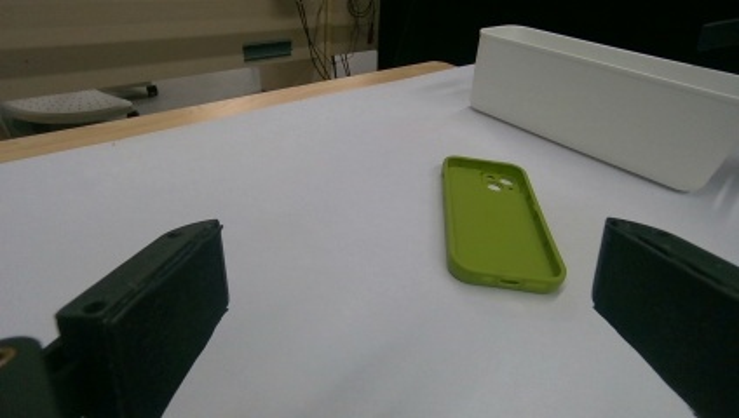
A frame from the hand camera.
**The spot at [640, 121] and the spot at [75, 72]: which one is nearer to the camera?**
The spot at [640, 121]

**Is the camera closer to the spot at [565, 345] than to the spot at [311, 23]?**
Yes

**In terms of distance to the camera, which is greater: the spot at [91, 319] or the spot at [410, 134]?**
The spot at [410, 134]

**What's the distance to the spot at [387, 209] from the camera position? Answer in cm.**
About 30.1 cm

**What's the 3D distance the spot at [387, 209] to the spot at [75, 72]? Answer in cm.**
About 131.6 cm

